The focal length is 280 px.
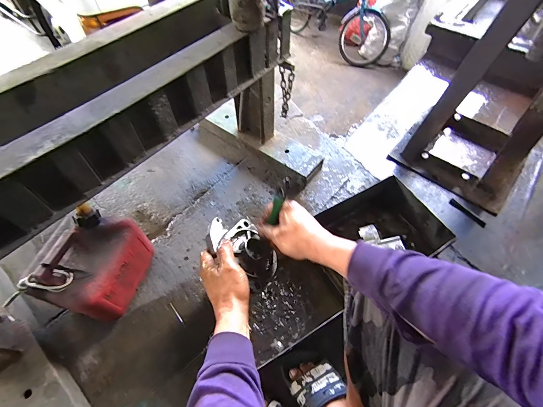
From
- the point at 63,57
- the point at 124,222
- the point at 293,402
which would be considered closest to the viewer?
the point at 63,57

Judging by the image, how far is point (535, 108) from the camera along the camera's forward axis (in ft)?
2.662

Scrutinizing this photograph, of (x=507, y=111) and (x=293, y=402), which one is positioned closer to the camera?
(x=293, y=402)

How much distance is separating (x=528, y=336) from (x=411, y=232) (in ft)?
2.319

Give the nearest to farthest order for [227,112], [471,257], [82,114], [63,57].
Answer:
1. [82,114]
2. [63,57]
3. [471,257]
4. [227,112]

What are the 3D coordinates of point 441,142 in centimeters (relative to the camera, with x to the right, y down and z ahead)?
(71.7, -25.6, 118.3)

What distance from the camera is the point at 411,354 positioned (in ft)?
1.248

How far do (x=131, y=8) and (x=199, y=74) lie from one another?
2.127 m

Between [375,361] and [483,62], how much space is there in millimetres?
976

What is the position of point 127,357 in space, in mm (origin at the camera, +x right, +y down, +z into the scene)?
(-382, 408, 746)

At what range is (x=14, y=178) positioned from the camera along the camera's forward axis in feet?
1.387

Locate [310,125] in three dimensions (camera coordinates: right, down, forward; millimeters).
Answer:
(175, -351, 1256)

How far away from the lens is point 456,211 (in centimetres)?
98.4

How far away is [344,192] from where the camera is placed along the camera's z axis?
3.410 feet

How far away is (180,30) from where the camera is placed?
2.385 ft

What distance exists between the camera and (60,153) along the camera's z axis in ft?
1.480

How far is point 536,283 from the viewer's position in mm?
679

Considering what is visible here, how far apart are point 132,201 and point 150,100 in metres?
0.593

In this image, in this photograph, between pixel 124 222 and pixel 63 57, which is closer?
pixel 63 57

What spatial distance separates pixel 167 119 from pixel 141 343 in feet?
1.980

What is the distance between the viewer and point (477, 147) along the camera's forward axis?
1.160 meters

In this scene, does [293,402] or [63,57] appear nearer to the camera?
[63,57]

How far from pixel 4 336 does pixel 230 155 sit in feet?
2.779
